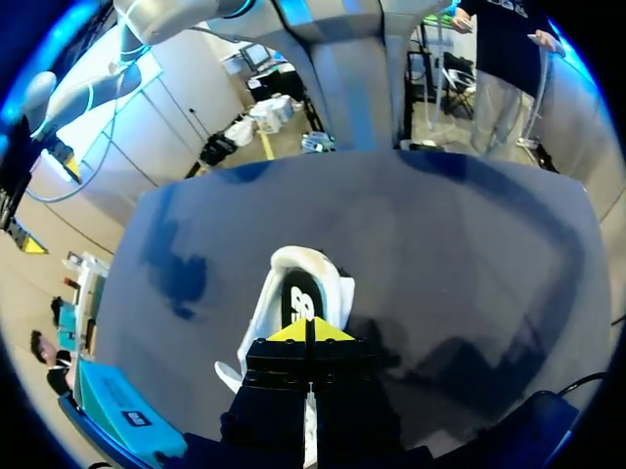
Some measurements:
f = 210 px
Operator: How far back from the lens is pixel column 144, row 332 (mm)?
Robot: ~336 mm
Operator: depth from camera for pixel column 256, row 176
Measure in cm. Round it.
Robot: ~45 cm
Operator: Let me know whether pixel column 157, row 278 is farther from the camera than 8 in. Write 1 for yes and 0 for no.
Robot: 1
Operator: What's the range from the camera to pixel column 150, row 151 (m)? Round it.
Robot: ~1.45 m
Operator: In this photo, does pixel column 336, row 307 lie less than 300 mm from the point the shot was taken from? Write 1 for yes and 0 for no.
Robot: 1
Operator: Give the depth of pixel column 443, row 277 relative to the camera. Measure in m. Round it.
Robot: ~0.24 m
